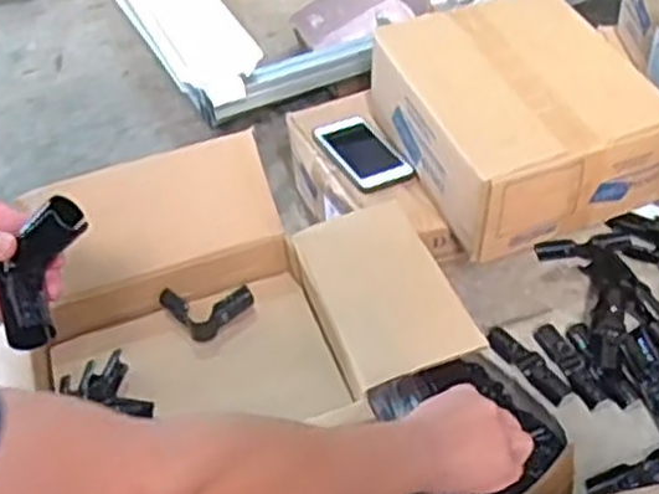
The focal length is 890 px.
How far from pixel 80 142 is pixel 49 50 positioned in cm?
37.5

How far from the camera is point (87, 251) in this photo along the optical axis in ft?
3.454

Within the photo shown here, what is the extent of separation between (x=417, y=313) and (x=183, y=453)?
1.527 feet

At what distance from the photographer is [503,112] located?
1034mm

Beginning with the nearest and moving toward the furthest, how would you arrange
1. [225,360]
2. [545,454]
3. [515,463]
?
[515,463], [545,454], [225,360]

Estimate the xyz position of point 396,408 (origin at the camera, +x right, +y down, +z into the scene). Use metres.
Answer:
(0.066, 0.161, 0.876)

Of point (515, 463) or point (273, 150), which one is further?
point (273, 150)

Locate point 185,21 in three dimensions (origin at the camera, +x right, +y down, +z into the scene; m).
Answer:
(-0.215, -0.337, 1.333)

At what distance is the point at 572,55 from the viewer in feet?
3.656

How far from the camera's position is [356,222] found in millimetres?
1048

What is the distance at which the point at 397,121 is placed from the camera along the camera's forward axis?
1138mm

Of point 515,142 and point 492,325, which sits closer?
point 515,142

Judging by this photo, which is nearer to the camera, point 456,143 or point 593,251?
point 456,143

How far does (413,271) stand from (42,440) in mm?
580

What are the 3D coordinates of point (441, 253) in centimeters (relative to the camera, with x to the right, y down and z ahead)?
(14.1, 0.9, 111.2)

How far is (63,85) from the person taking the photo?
165.6 centimetres

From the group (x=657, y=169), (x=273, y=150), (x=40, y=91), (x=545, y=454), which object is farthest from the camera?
(x=40, y=91)

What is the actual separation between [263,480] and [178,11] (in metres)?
0.979

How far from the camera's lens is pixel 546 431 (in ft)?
2.891

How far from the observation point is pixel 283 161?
137.9cm

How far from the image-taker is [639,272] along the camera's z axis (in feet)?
3.657

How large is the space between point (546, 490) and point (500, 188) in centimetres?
32.5

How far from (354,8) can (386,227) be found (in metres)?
0.609
